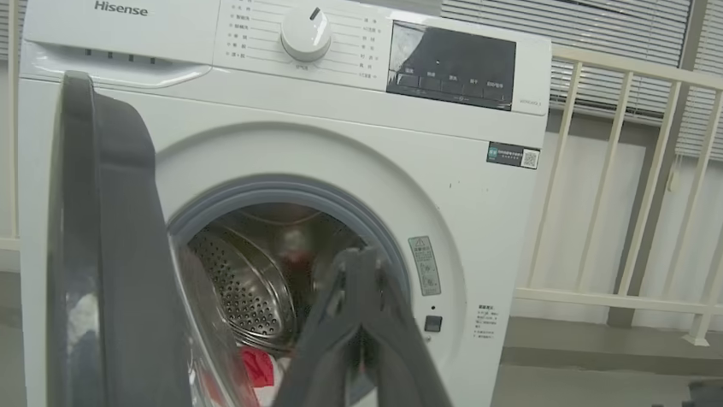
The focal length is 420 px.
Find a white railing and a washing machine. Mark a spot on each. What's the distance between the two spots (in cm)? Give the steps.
White railing: pixel (707, 309), depth ~ 160.3 cm
Washing machine: pixel (293, 126), depth ~ 47.2 cm
Offset across the image ~ 151.6 cm
Depth offset = 160.3 - 47.2 = 113.1 cm
Total distance = sqrt(offset across the image**2 + depth offset**2) = sqrt(151.6**2 + 113.1**2) = 189.1 cm
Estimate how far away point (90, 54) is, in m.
0.44
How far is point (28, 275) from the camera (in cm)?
46.3
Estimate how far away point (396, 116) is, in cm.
47.6
